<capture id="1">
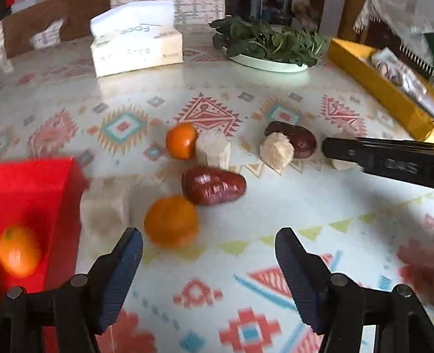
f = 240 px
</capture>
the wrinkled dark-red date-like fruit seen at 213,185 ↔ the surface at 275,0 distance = 161.3 in
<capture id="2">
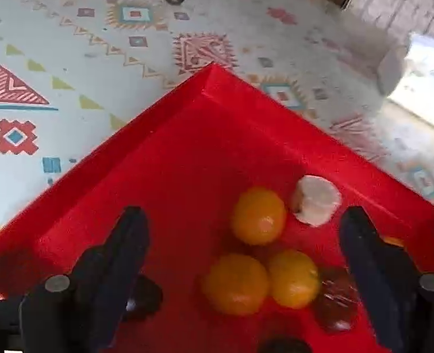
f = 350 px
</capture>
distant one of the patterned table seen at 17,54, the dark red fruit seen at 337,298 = the patterned table
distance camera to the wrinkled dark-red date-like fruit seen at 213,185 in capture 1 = 6.6 in
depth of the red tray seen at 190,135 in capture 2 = 10.5 in
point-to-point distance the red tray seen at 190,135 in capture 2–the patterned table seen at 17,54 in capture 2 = 6.6 in
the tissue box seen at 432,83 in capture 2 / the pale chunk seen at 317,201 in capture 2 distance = 12.2 in
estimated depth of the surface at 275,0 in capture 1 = 118.1 in
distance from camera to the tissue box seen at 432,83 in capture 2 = 15.8 in
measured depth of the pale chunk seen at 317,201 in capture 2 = 9.2 in
